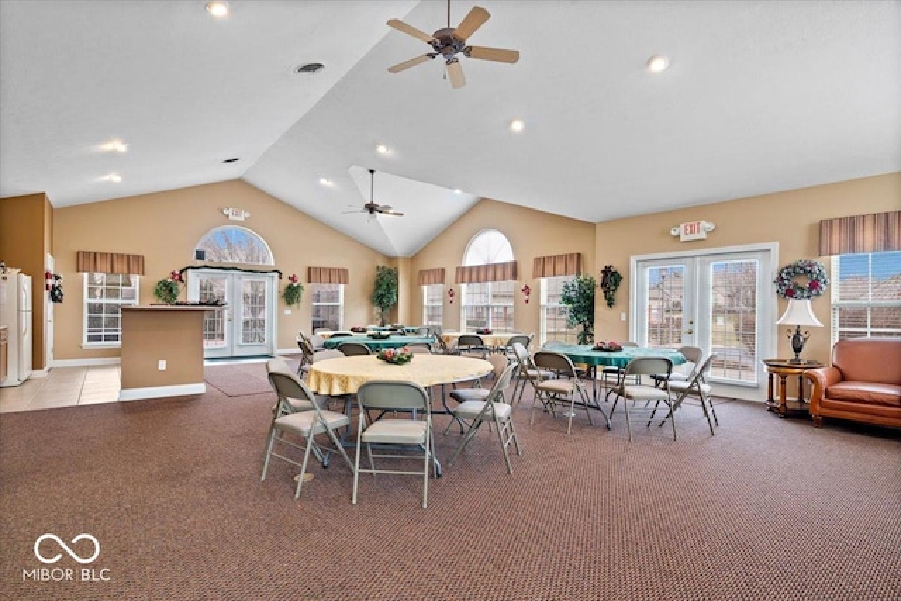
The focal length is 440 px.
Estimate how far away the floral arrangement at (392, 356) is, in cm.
354.7
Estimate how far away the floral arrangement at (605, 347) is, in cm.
477.0
